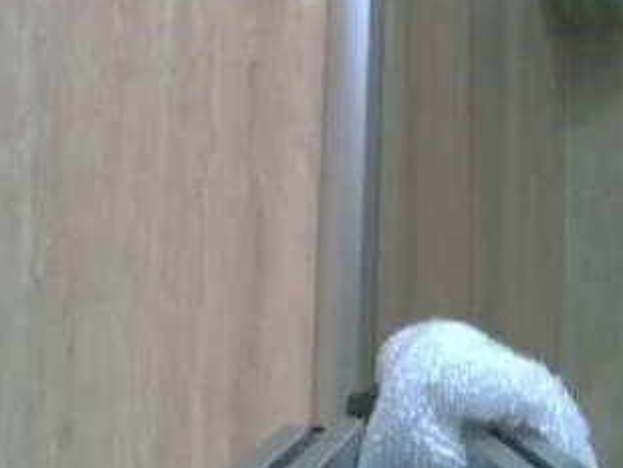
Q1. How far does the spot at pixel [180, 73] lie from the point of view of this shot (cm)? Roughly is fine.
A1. 43

